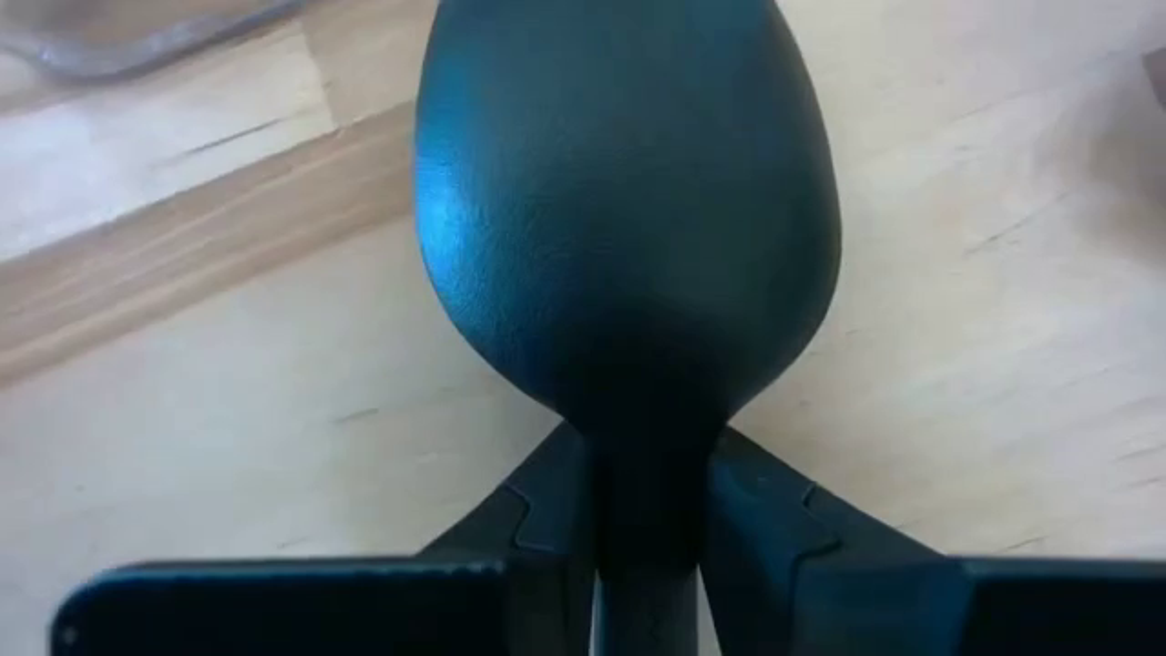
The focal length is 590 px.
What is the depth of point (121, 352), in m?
0.113
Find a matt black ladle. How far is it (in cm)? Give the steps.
Location: (629, 199)
Edge pixels: (460, 328), (815, 328)
Size in the image = 815 - 460 = 355 px
Real size: about 5.4 cm
Depth = focal length * real size / size in the image = 590 * 5.4 / 355 = 9.0 cm
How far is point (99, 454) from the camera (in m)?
0.113
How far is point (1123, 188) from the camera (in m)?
0.110
